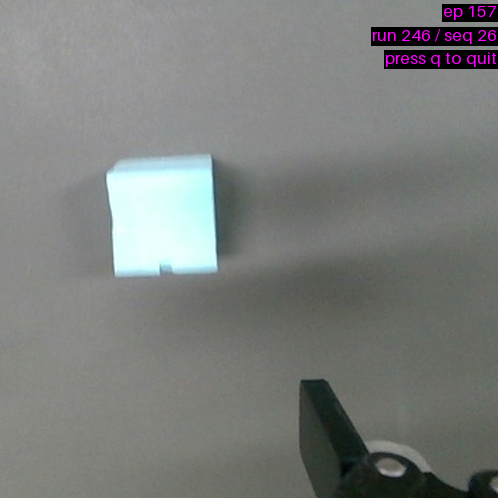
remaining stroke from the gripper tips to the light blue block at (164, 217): 16 cm.
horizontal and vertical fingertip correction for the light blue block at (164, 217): 0 cm right and 5 cm up.
